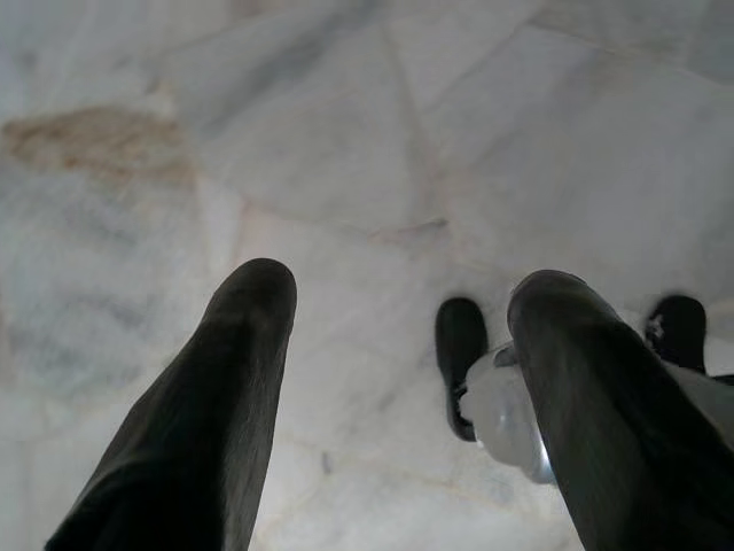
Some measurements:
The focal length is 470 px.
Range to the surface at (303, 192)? 0.639 meters.
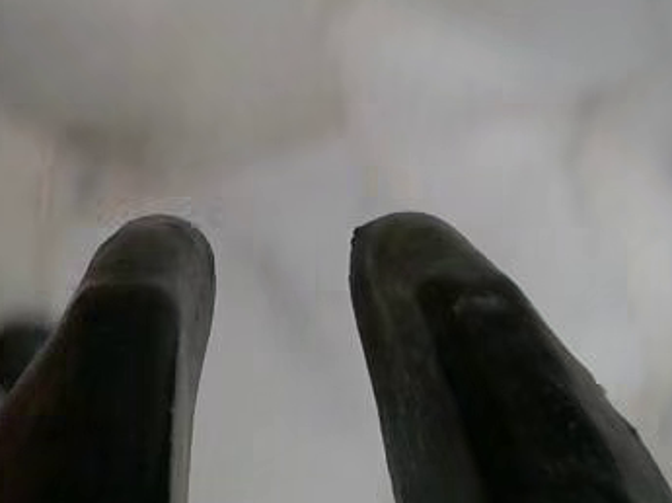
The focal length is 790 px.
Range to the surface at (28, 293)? 0.599 meters.
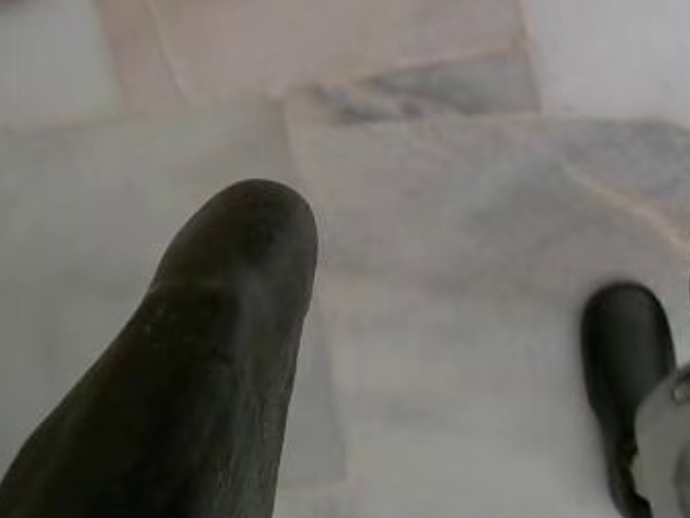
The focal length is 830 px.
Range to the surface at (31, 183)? 0.693 meters.
